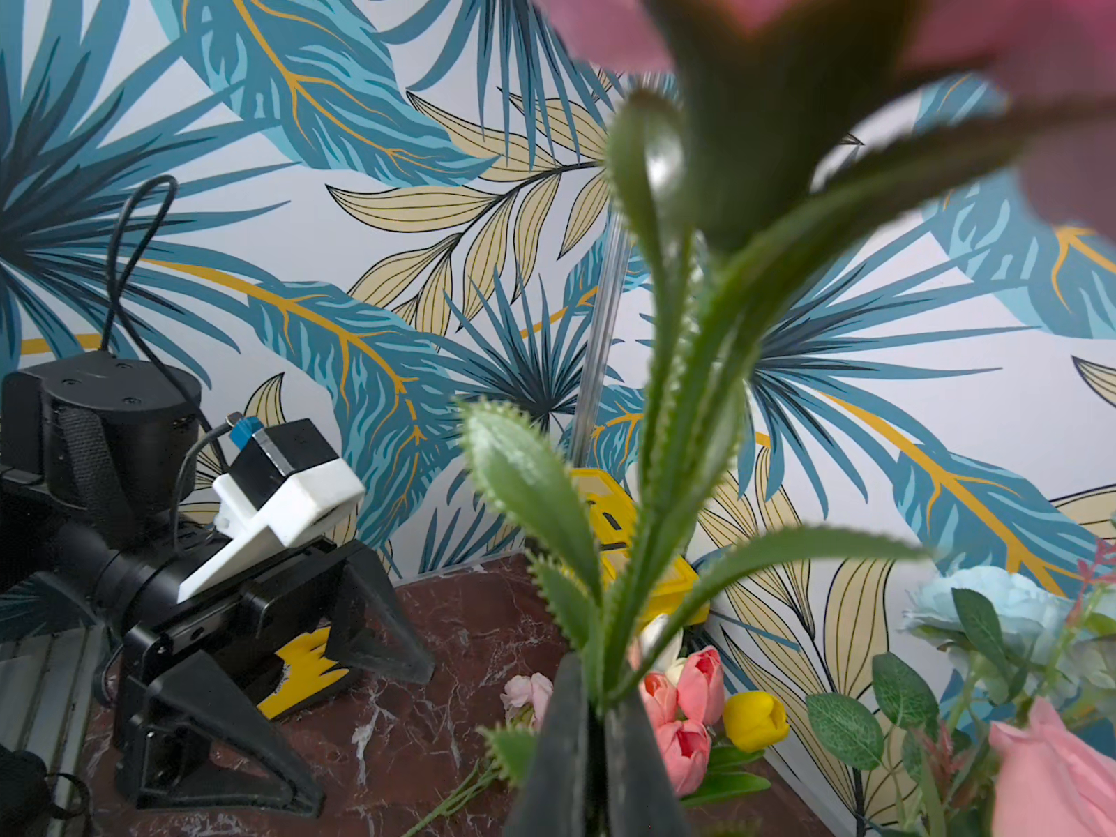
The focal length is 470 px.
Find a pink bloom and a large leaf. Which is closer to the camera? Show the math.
Pink bloom: pixel (704, 672), depth ≈ 31.3 cm
Large leaf: pixel (304, 56), depth ≈ 53.4 cm
Compare the depths: 31.3 < 53.4
Answer: pink bloom
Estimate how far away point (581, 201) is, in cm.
81.1
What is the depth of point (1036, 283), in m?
0.45
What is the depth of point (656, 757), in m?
0.07
